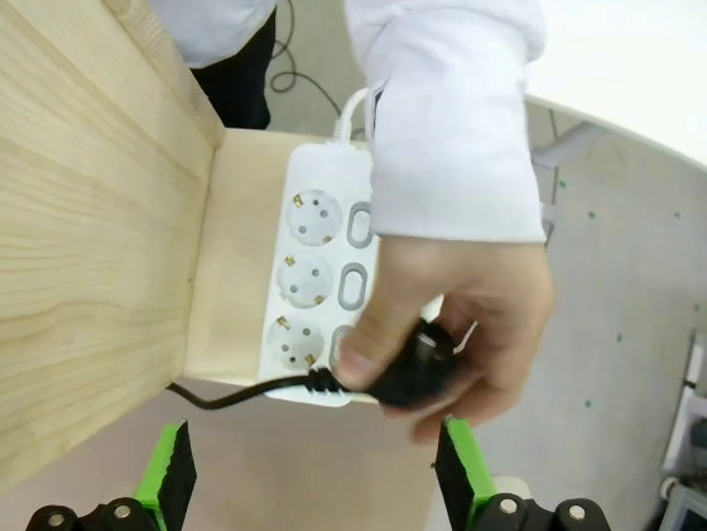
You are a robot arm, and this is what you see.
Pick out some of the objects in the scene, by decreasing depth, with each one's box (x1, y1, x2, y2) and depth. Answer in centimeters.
- wooden board: [183, 130, 323, 384], 34.6 cm
- white power strip: [259, 142, 379, 407], 30.4 cm

